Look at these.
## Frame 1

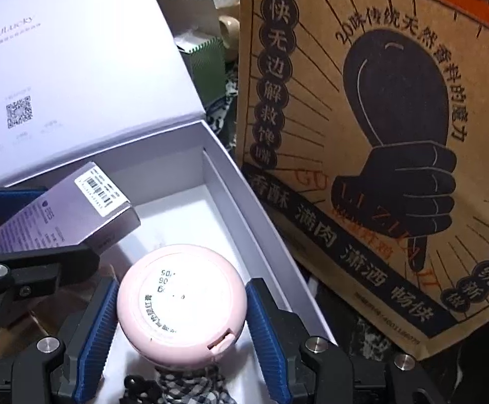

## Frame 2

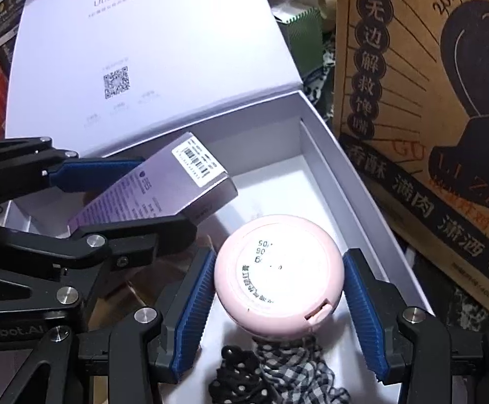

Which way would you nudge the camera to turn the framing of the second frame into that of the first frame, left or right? right
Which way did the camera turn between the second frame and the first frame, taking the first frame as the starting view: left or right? left
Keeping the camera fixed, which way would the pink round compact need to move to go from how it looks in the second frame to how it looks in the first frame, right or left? left
